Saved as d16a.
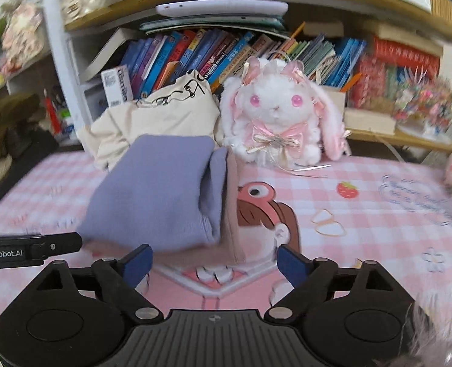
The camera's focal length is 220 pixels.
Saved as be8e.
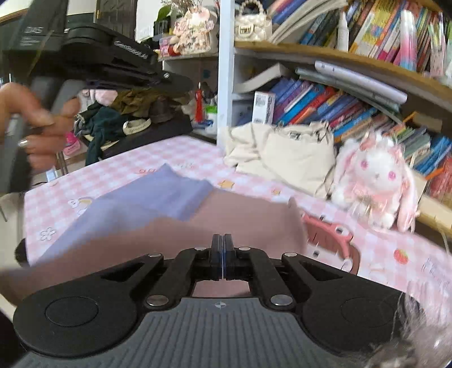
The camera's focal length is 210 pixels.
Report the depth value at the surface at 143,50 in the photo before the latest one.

435 mm

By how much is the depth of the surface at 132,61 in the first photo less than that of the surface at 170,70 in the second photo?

390 mm

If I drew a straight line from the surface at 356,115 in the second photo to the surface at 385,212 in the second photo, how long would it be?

252 mm

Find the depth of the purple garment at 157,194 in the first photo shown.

266 mm

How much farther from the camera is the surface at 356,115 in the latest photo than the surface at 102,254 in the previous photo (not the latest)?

180 mm

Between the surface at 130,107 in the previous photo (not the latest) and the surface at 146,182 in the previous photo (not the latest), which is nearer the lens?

The surface at 146,182 in the previous photo (not the latest)

